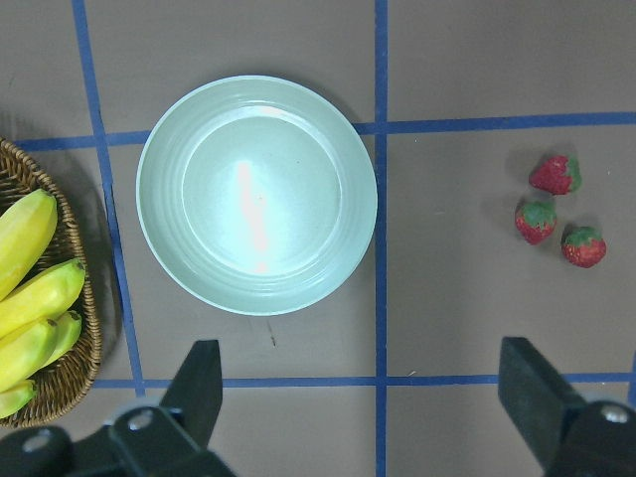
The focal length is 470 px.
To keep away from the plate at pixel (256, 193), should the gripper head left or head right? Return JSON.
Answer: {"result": "right"}
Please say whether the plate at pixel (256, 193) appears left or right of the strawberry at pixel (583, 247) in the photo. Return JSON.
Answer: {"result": "left"}
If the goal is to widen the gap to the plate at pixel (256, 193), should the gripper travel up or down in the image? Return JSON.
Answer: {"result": "down"}
